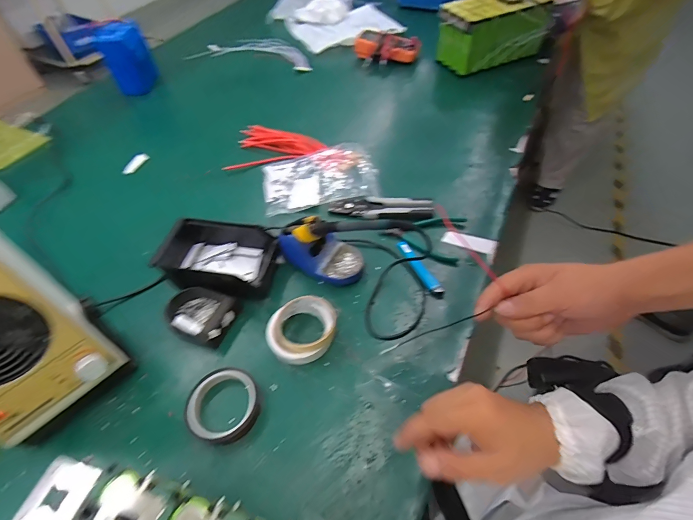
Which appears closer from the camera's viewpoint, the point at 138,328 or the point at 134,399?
the point at 134,399

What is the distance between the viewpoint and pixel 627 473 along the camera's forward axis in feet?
1.072

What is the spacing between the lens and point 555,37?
3.303ft

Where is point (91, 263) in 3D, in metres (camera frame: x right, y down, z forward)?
(-0.462, 0.006, 0.648)

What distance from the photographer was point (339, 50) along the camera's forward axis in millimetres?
1064

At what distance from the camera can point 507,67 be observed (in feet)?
3.039

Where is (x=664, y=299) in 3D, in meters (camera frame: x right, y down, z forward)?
(0.293, 0.037, 0.329)

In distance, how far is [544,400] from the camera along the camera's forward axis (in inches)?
13.84

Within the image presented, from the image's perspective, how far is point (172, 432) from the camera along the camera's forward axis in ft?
1.509

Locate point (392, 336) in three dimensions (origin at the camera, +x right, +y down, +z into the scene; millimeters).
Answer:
(68, 113, 524)

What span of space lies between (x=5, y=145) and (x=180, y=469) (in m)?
0.915

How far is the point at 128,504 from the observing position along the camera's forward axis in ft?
0.964

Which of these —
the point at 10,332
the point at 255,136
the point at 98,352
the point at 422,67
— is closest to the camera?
the point at 10,332

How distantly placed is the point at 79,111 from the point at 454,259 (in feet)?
3.270

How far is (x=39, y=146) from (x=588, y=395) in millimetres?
1165

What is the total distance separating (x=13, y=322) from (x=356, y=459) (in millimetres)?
404

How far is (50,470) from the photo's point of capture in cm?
31.4

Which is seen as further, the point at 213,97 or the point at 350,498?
the point at 213,97

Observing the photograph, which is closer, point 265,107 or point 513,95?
point 513,95

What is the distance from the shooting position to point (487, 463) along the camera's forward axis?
295mm

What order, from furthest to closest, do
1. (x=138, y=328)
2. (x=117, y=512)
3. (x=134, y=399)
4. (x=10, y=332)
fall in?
(x=138, y=328) > (x=134, y=399) > (x=10, y=332) > (x=117, y=512)

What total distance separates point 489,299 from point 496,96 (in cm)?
72.8

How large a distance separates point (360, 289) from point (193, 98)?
0.811 m
